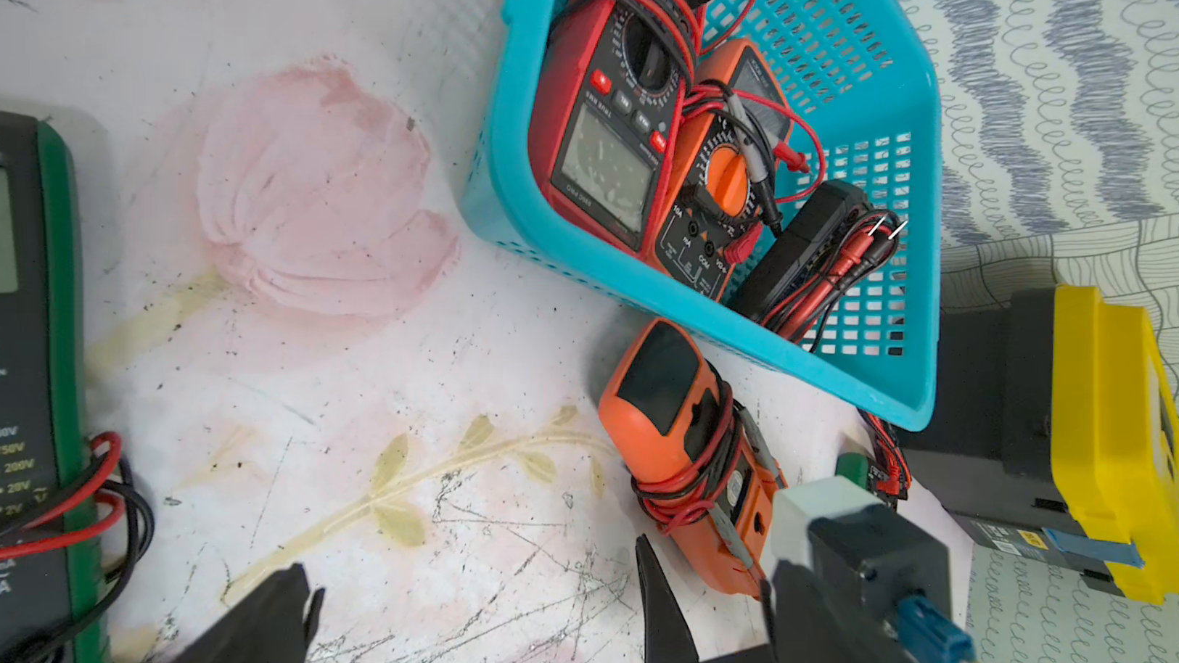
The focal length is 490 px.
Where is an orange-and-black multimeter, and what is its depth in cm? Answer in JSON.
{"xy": [706, 475], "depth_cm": 27.3}
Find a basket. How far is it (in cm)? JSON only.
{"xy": [827, 25], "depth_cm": 34.2}
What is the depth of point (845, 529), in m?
0.162
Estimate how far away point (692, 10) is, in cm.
27.7
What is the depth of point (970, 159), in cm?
45.8
